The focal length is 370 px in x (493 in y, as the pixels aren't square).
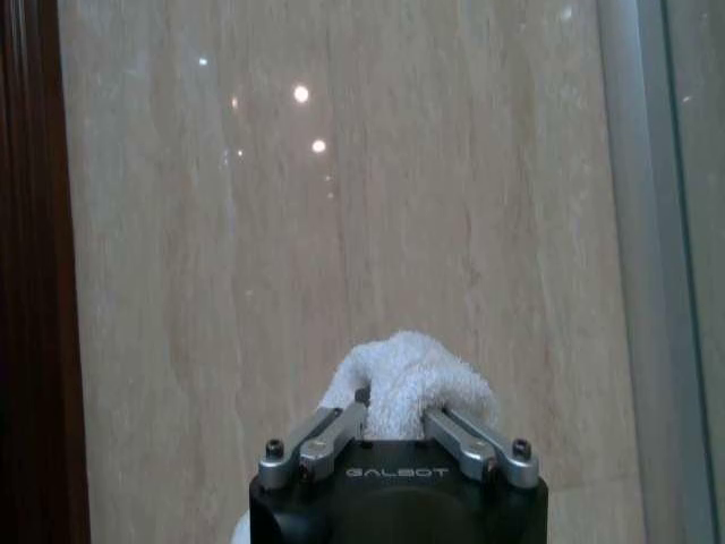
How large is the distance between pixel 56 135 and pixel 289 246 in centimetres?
19.8

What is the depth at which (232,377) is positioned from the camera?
0.282 meters

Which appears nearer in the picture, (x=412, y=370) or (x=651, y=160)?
(x=412, y=370)

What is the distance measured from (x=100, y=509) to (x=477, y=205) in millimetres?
337

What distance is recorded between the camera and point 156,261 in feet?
0.933

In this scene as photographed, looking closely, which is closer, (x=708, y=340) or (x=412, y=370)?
(x=412, y=370)

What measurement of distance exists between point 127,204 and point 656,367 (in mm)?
409

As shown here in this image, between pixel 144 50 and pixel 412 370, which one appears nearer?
pixel 412 370

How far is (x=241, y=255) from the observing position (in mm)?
284

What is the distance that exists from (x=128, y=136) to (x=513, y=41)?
0.306 metres

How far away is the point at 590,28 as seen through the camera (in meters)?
0.287

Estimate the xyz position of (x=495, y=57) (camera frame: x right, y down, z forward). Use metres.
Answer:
(0.102, -0.128, 0.287)

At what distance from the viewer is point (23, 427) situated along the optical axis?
0.273 meters

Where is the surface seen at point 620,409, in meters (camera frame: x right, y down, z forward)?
(0.196, 0.076, 0.280)

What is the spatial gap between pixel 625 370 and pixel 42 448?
1.462 feet

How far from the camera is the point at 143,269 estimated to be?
284mm

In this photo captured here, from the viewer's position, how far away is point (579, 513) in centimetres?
27.9

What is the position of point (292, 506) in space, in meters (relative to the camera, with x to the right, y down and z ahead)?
(-0.023, 0.055, 0.117)

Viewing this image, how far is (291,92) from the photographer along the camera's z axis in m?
0.287

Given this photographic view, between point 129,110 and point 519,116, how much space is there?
0.996 ft

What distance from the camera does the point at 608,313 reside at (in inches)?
11.10
